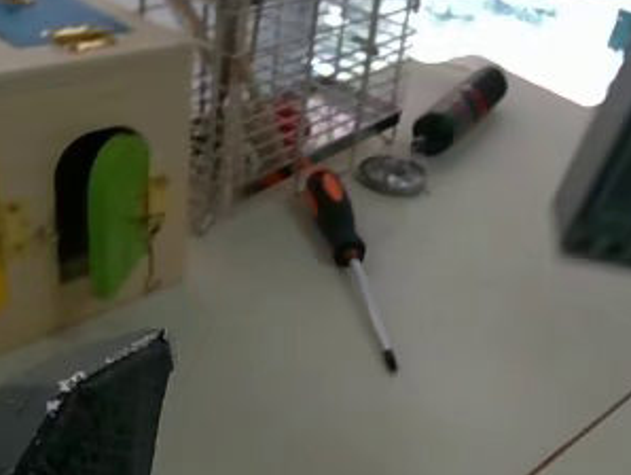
<question>Need depth of the orange-handled screwdriver located at x=344, y=240 from the camera. In centimeters, please. Answer in JSON.</question>
<answer>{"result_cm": 49}</answer>
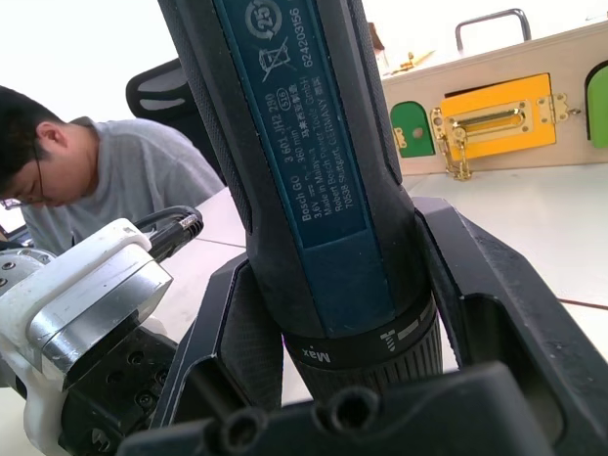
<question>Need depth of the point at x=414, y=363 from the camera. In centimeters, please. Answer in JSON.</question>
<answer>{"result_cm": 8}</answer>
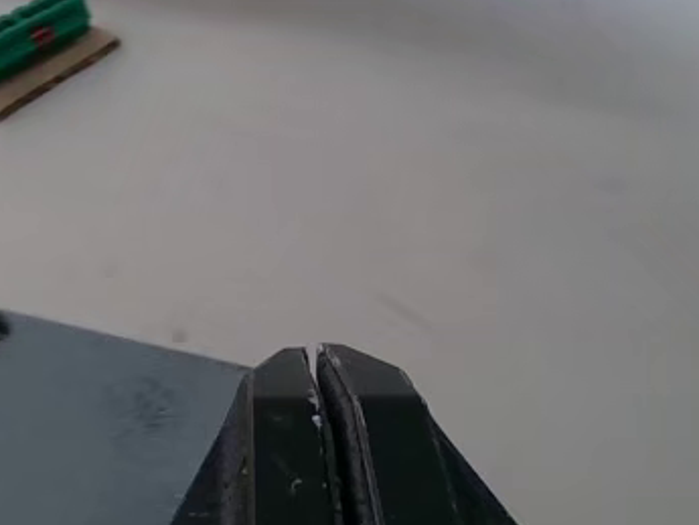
<question>Need depth of the point at x=13, y=426 from the camera. In centimeters, please. Answer in JSON.</question>
<answer>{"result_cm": 11}</answer>
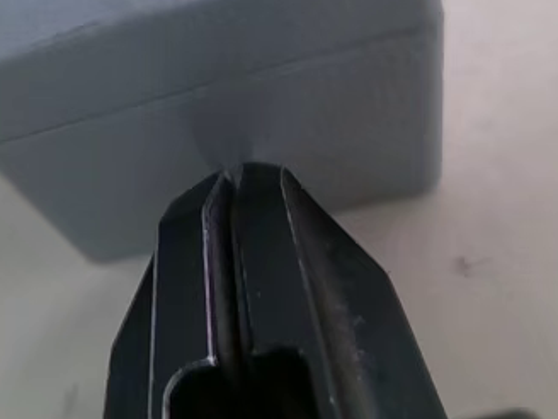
<question>Need depth of the point at x=104, y=133 from the camera. In centimeters, please. Answer in JSON.</question>
<answer>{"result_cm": 9}</answer>
